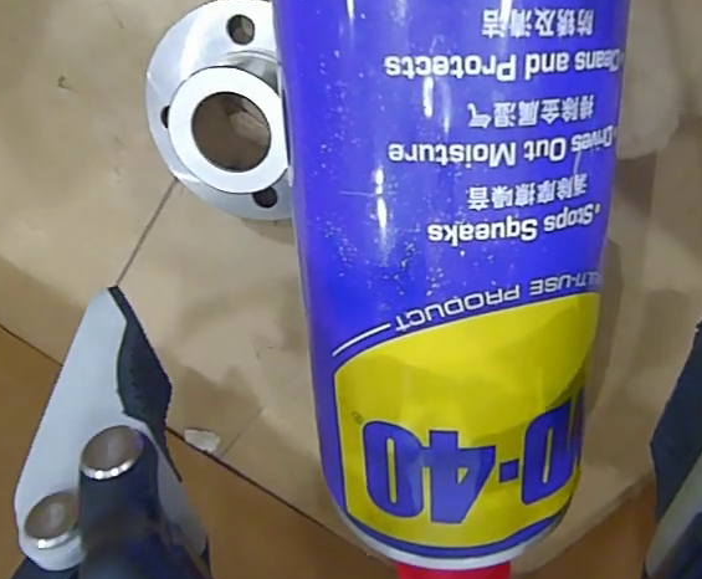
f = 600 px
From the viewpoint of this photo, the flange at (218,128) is 15.6 centimeters away.
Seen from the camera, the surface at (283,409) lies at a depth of 20.8 centimeters.
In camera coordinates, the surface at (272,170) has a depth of 15.7 centimeters.
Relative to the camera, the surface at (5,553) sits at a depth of 16.9 centimeters.
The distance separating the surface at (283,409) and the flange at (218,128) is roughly 9.6 centimeters.
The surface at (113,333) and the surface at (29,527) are 3.1 centimeters apart.
